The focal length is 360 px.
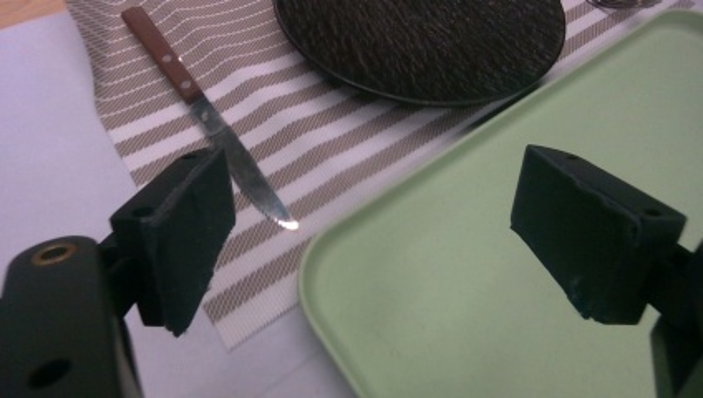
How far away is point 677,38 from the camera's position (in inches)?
11.11

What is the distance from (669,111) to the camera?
0.805 feet

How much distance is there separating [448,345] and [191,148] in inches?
6.98

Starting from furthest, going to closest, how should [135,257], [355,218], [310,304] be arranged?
[355,218], [310,304], [135,257]

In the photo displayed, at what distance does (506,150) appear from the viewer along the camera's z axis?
0.22m

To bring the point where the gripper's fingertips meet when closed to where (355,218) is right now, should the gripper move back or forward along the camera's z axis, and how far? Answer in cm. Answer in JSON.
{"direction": "forward", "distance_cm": 8.2}

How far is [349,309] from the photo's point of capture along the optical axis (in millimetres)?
174

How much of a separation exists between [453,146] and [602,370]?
0.13 metres

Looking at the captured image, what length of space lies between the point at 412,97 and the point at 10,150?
0.23m

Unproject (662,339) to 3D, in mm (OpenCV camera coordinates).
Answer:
(55, 25, 64)

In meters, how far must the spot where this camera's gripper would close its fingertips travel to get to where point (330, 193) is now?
0.10

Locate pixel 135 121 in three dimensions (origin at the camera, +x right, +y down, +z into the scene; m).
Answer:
(-0.132, -0.047, 0.218)

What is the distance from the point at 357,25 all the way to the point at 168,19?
0.448 ft

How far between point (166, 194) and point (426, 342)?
138 millimetres

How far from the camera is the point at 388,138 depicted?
0.737 ft

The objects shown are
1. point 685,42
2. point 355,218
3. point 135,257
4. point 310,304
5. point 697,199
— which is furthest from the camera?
point 685,42

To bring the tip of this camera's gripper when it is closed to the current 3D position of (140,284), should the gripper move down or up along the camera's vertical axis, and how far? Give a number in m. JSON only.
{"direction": "down", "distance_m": 0.022}

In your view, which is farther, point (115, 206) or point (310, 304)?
point (115, 206)

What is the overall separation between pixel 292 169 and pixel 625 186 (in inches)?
6.43

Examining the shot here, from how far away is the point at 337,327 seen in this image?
0.557 feet

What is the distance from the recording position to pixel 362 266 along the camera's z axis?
184 mm

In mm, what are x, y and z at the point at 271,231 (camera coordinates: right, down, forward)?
(-43, 17, 192)

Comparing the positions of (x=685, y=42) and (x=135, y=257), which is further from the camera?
(x=685, y=42)

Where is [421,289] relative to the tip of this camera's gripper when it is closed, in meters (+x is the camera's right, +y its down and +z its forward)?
(0.030, 0.050, 0.073)

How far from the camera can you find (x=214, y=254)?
0.09 meters

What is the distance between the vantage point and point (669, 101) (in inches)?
9.83

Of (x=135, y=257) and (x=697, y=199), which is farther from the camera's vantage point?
(x=697, y=199)
